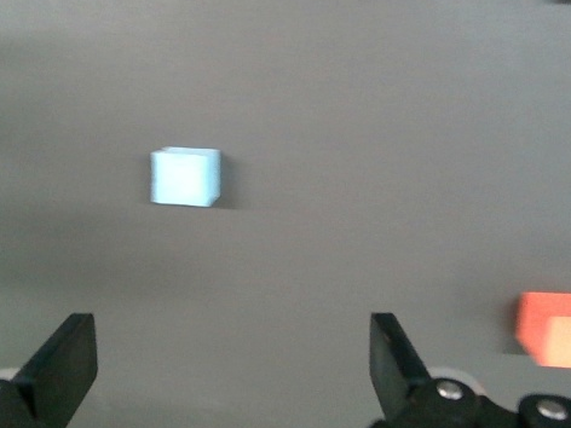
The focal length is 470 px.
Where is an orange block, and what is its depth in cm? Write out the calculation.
Location: (559, 327)
Endpoints: (559, 367), (566, 292)
Span in pixels = sqrt((566 - 559)**2 + (367 - 292)**2) = 75 px
True span ~ 8.7 cm
Depth = focal length * true span / span in pixels = 470 * 8.7 / 75 = 54.5 cm
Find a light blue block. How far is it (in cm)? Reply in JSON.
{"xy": [185, 174], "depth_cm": 53.3}
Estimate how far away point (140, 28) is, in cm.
56.0
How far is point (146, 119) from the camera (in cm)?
58.0
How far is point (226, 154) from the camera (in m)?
0.58
